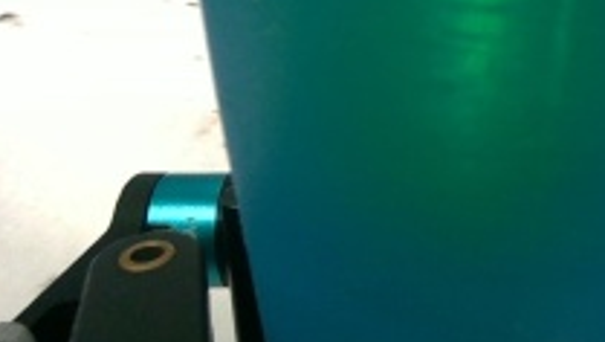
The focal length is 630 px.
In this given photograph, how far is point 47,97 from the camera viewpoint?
24.0 centimetres

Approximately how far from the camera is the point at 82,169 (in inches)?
8.41

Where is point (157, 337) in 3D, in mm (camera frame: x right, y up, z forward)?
(-13, -16, 65)

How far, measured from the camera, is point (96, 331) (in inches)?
2.62

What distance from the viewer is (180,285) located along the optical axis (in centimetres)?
7.3

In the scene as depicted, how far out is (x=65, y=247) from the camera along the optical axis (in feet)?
0.632

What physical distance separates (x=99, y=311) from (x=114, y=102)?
0.176 metres

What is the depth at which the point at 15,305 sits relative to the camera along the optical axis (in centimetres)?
18.2

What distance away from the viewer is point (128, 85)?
241 mm

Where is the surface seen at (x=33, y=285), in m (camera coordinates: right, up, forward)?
(-0.071, -0.030, 0.185)

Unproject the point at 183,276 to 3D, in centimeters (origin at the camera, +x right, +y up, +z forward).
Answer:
(-1.3, -1.1, 7.4)

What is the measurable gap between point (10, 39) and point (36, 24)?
0.012 metres

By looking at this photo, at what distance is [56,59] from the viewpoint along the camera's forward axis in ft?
0.837

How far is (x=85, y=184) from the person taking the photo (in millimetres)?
209

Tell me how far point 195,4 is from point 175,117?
72mm
